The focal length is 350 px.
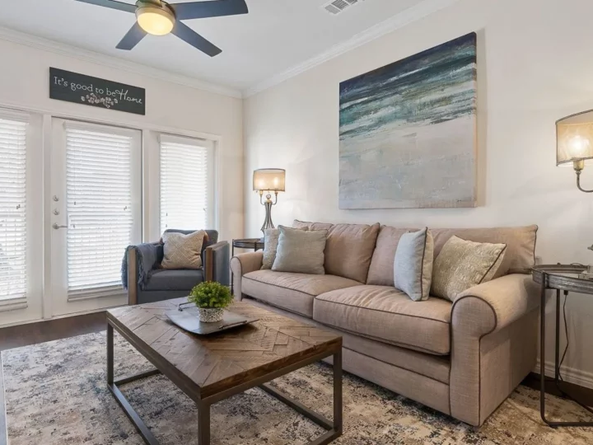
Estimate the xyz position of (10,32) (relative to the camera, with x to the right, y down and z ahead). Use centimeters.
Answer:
(-259, -172, 316)

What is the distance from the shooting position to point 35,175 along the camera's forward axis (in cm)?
336

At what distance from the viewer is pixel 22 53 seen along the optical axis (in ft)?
10.7

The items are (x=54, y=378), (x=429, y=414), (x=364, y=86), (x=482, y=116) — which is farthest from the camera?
(x=364, y=86)

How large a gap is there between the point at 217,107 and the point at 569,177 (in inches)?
152

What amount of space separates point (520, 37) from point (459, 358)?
212 centimetres

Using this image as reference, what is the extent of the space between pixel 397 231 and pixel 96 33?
3.24 metres

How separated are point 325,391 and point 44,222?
3136mm

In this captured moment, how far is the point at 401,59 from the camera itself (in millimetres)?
2976

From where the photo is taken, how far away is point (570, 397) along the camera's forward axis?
2022mm

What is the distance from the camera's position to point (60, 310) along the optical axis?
139 inches

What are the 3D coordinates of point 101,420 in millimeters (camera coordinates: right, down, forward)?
(-964, 979, 1731)

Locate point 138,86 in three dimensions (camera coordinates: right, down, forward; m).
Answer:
(-1.79, -1.55, 3.98)

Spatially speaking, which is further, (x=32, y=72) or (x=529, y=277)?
(x=32, y=72)

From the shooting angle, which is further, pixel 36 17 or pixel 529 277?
pixel 36 17

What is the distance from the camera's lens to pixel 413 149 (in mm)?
2883

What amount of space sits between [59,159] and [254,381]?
3.35 meters

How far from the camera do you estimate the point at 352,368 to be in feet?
7.01

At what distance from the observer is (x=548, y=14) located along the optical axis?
2233 millimetres

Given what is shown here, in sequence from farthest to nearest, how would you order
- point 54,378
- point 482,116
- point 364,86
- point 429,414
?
1. point 364,86
2. point 482,116
3. point 54,378
4. point 429,414

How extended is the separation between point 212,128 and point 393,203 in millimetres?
2683

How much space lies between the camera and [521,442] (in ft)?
5.24

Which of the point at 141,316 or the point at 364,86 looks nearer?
the point at 141,316
